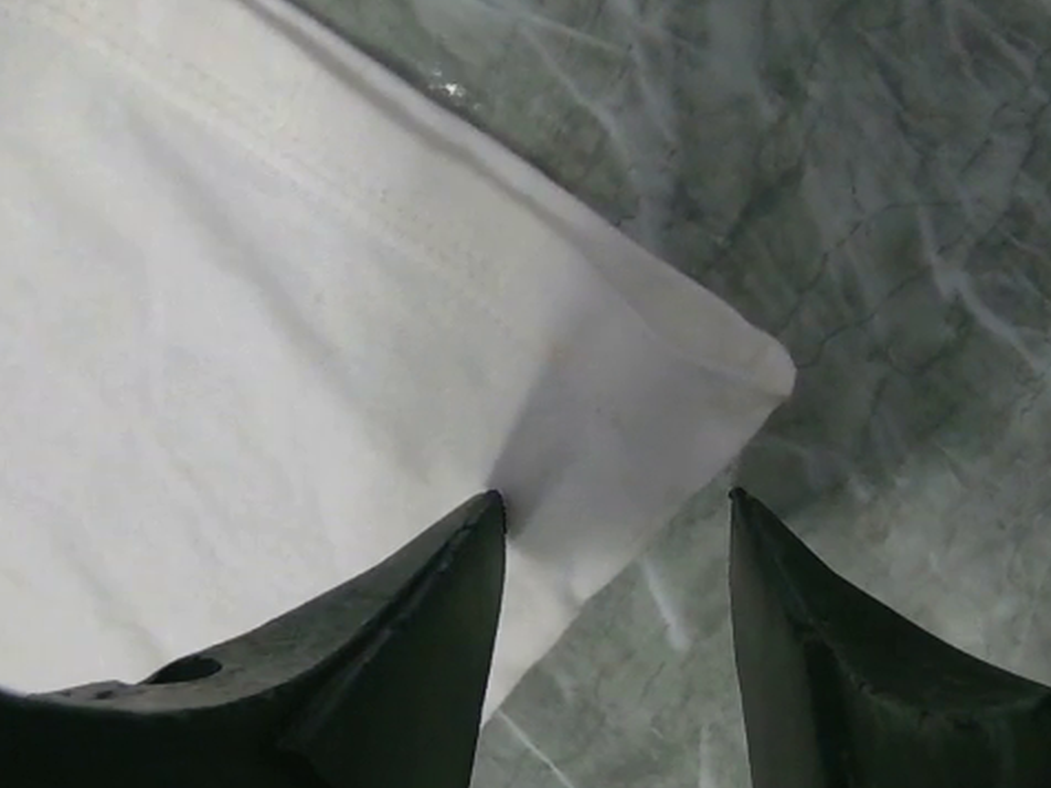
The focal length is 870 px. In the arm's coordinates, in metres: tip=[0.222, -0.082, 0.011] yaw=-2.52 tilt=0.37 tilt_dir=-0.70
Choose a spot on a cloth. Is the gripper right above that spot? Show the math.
Cloth: at (252, 310)
Where the gripper would land: (616, 507)
Offset right in the image ≈ -0.057 m
Offset up in the image ≈ 0.036 m
Image right, in the arm's axes = (cos(yaw), sin(yaw)) = (cos(-2.52), sin(-2.52)) = (-0.813, -0.582)
Image up, in the arm's axes = (-sin(yaw), cos(yaw)) = (0.582, -0.813)
Move = offset right × image right + offset up × image up = -0.057 × (-0.813, -0.582) + 0.036 × (0.582, -0.813) = (0.067, 0.004) m
New position = tip + move = (0.222, -0.082) + (0.067, 0.004) = (0.289, -0.078) m
Length of the move = √(0.067² + 0.004²) = 0.067 m
Lined up (within 0.02 m)? 0.067 ≥ 0.02, so no
